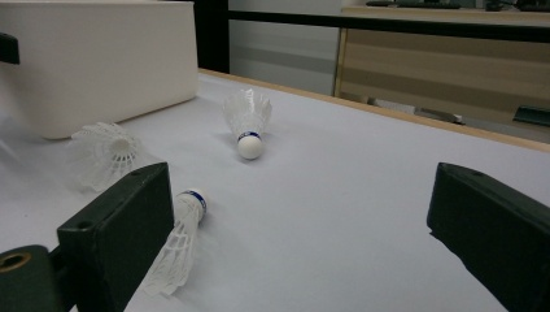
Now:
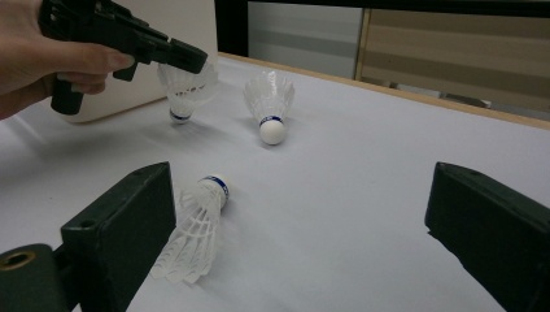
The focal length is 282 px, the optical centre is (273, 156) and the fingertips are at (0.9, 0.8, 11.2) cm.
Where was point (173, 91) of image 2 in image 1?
[153, 107]
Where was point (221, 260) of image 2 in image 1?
[198, 272]
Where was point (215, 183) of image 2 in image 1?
[193, 198]
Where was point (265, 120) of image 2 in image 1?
[243, 135]
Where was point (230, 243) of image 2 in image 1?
[207, 255]
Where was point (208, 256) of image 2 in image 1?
[185, 268]
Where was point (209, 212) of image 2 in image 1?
[187, 225]
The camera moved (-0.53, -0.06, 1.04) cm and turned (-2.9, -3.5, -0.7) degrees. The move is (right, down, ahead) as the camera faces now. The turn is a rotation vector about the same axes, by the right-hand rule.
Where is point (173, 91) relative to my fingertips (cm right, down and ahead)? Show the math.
In image 1: (153, 107)
Lens distortion: small
With the camera's turn undone = (153, 107) rotated by (2.9, 3.5, 0.7) degrees = (172, 92)
Disparity in x = 172 − 173 = -1 px, too small to triangulate
Depth by eye ≈ 29.2 cm
Right of the camera = (x − centre x) × depth ÷ focal length = (173 − 273) × 29.2 ÷ 282 = -10.4 cm
Down from the camera = (y − centre y) × depth ÷ focal length = (91 − 156) × 29.2 ÷ 282 = -6.7 cm
From the fingertips = (right, down, depth) − fingertips = (-10.4, -6.7, 29.2) − (0.9, 0.8, 11.2) = (-11.3, -7.5, 18.0) cm
Would closing now pinch that exact spot? no
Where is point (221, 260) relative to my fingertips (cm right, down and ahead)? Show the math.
In image 1: (198, 272)
Lens distortion: small
With the camera's turn undone = (198, 272) rotated by (2.9, 3.5, 0.7) degrees = (216, 253)
Disparity in y = 253 − 260 = -7 px, too small to triangulate
Depth by eye ≈ 17.6 cm
Right of the camera = (x − centre x) × depth ÷ focal length = (221 − 273) × 17.6 ÷ 282 = -3.2 cm
Down from the camera = (y − centre y) × depth ÷ focal length = (260 − 156) × 17.6 ÷ 282 = 6.5 cm
From the fingertips = (right, down, depth) − fingertips = (-3.2, 6.5, 17.6) − (0.9, 0.8, 11.2) = (-4.1, 5.7, 6.4) cm
Would closing now pinch that exact spot? no
